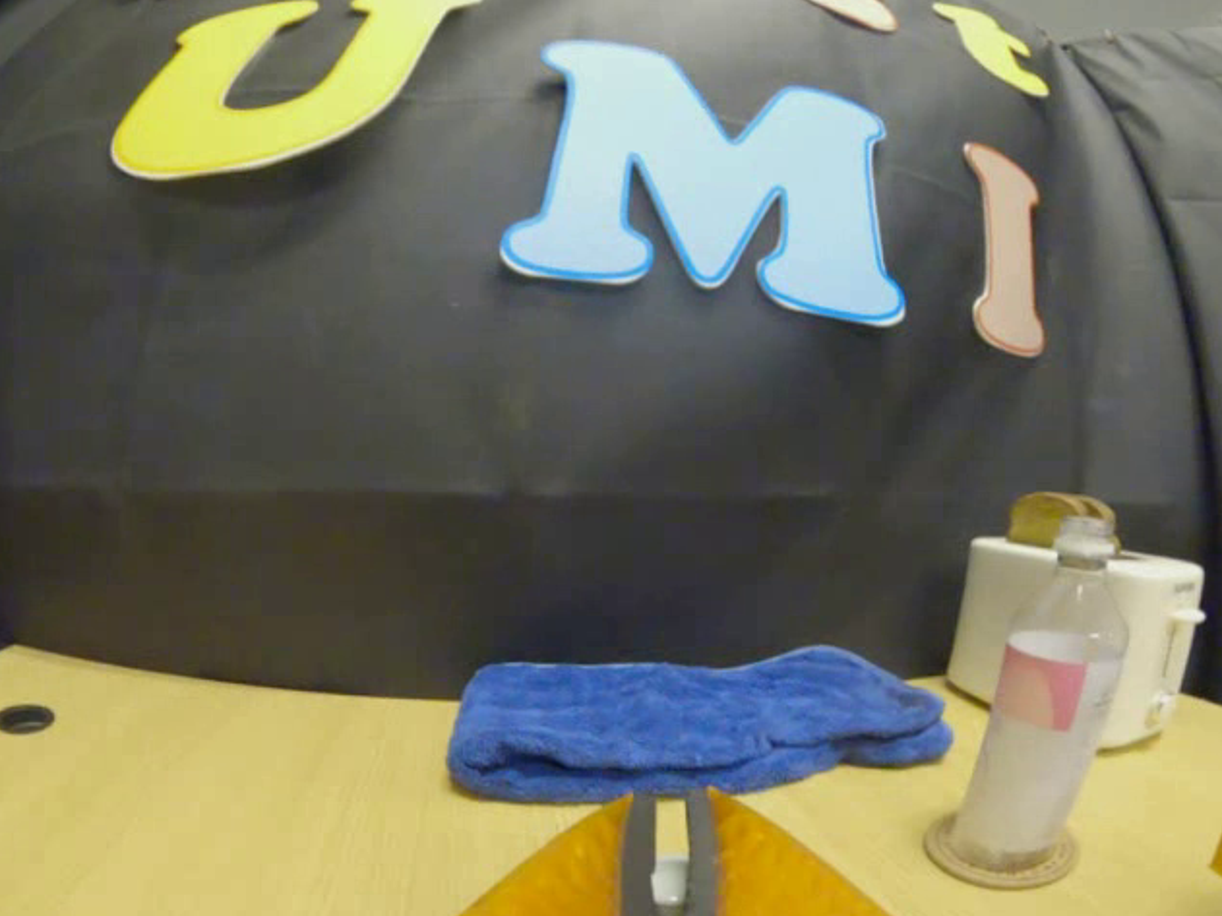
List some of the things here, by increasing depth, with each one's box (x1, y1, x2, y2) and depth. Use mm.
1. clear plastic bottle: [947, 517, 1129, 871]; 223 mm
2. blue towel: [447, 647, 951, 802]; 344 mm
3. white toaster: [947, 536, 1205, 749]; 348 mm
4. blue letter M: [502, 41, 904, 325]; 453 mm

